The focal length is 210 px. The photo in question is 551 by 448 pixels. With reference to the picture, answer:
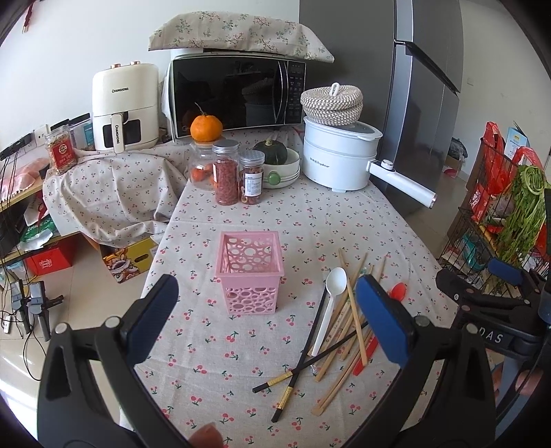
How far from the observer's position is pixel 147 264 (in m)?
0.672

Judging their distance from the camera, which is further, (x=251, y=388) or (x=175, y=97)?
(x=175, y=97)

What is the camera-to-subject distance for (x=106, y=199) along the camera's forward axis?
512mm

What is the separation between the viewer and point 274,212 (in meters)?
0.482

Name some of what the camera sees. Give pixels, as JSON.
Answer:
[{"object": "pink utensil holder", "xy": [249, 272]}]

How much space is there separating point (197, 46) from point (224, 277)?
1.794 ft

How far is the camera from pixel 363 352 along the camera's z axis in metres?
0.217

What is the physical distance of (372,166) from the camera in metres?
0.503

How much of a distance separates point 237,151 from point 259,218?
0.498 ft

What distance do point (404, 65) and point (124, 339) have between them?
0.794m

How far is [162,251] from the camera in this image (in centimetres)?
36.5

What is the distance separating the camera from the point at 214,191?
54.0 centimetres

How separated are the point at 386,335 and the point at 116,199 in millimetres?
692

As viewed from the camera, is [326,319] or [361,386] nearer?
[361,386]

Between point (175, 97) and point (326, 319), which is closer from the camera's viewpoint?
point (326, 319)

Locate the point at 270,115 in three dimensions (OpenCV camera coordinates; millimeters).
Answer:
(14, -341, 661)

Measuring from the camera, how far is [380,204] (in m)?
0.530

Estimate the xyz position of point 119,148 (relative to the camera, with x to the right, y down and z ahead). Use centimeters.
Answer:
(-41.1, -19.2, 46.7)
